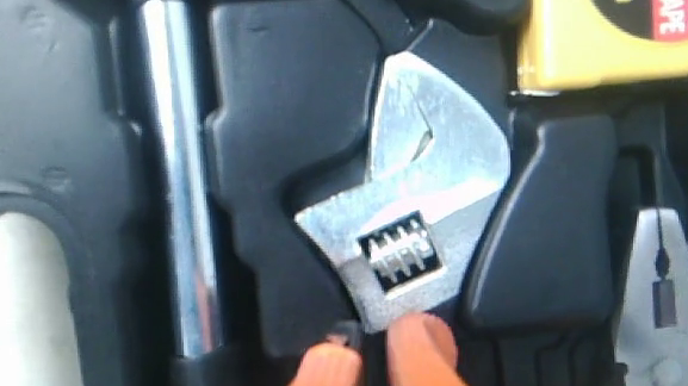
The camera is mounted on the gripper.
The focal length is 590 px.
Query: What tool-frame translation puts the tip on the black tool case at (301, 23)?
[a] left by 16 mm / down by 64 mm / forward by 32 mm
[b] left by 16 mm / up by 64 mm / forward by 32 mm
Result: [b] left by 16 mm / up by 64 mm / forward by 32 mm
